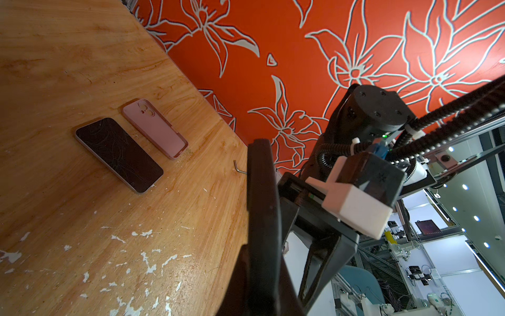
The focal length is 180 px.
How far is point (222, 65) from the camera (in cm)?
65.7
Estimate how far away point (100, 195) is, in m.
0.292
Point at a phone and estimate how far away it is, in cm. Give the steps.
Position in the image: (102, 136)
Endpoints: (106, 165), (132, 139)
Span in pixels = √((132 − 106)² + (165 − 139)²) = 37 px
True span ≈ 6.8 cm
Depth = focal length × true span / span in pixels = 180 × 6.8 / 37 = 33.1 cm
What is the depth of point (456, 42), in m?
0.507
